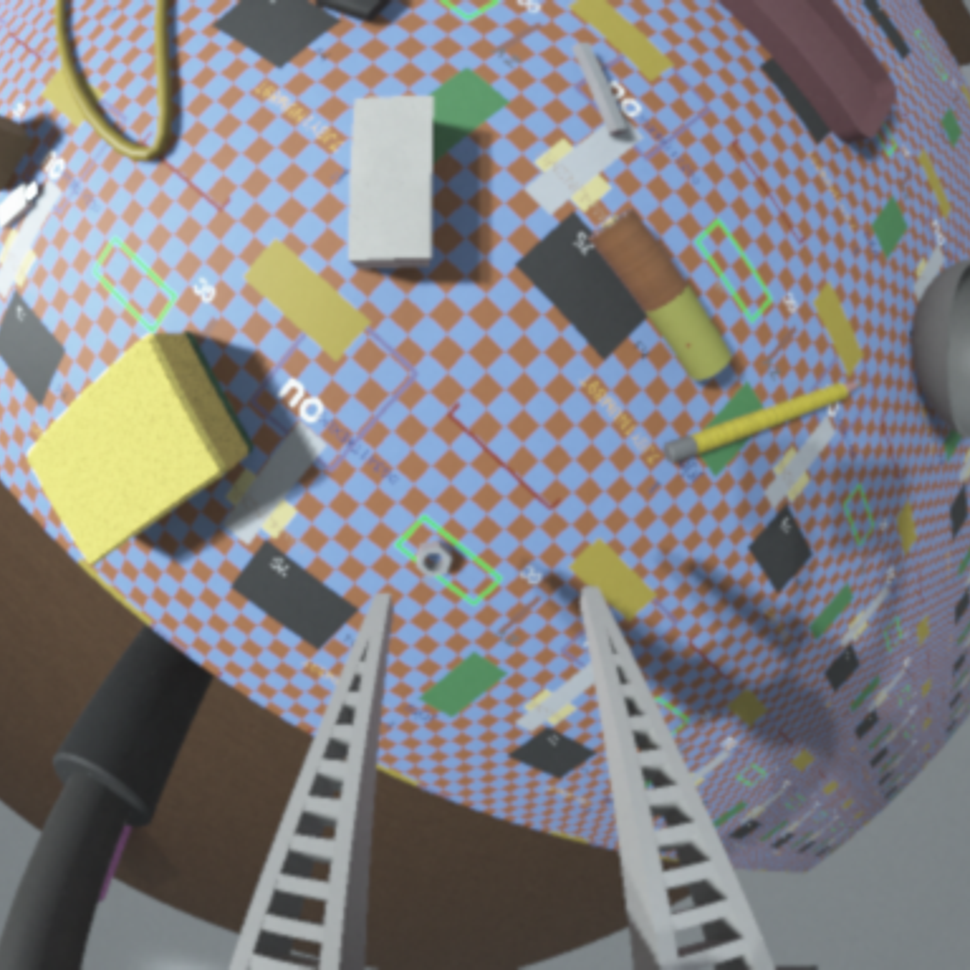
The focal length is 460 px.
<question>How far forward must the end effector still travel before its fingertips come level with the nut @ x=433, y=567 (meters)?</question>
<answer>0.050 meters more.</answer>
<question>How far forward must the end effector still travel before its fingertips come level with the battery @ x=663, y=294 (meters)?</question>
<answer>0.075 meters more.</answer>
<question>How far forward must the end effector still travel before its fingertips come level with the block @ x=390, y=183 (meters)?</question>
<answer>0.074 meters more.</answer>
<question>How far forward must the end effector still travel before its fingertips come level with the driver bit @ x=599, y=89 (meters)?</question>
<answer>0.111 meters more.</answer>
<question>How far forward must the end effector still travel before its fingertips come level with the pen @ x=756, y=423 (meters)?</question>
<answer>0.078 meters more.</answer>
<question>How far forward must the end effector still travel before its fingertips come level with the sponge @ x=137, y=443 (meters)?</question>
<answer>0.030 meters more.</answer>
